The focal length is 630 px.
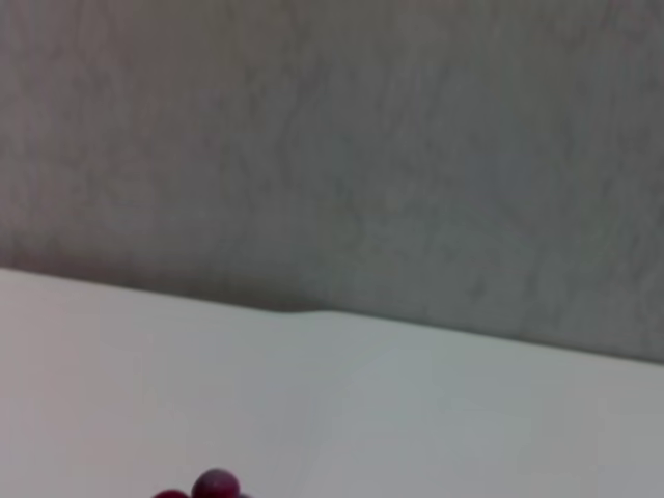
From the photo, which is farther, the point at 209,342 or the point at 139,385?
the point at 209,342

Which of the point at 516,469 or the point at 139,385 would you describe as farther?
the point at 139,385

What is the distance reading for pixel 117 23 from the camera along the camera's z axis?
0.505m

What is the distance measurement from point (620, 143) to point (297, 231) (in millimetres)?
268

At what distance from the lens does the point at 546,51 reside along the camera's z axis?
465 millimetres

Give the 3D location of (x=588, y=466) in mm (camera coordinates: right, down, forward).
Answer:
(153, 133, 390)

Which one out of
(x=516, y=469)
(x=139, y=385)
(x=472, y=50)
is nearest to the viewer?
(x=516, y=469)

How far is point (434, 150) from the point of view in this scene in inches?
19.91

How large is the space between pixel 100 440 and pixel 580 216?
1.278 feet

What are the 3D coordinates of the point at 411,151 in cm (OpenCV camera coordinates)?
(5.9, -8.0, 50.8)

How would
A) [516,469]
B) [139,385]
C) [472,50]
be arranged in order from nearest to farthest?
[516,469], [139,385], [472,50]

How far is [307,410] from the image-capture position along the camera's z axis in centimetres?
41.4

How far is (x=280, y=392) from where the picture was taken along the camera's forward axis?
433 mm

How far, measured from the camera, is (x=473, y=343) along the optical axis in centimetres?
55.4

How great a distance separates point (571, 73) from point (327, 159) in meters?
0.196

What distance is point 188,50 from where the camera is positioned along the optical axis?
1.652 feet

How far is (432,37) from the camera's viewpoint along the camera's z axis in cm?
47.3

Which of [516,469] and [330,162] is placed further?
[330,162]

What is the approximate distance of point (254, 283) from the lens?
57.2 centimetres

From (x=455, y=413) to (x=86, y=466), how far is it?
23.6cm

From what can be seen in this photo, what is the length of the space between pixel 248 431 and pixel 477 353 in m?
0.234

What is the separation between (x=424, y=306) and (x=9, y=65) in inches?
16.10

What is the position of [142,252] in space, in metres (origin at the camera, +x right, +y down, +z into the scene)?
(-0.178, 0.002, 0.573)
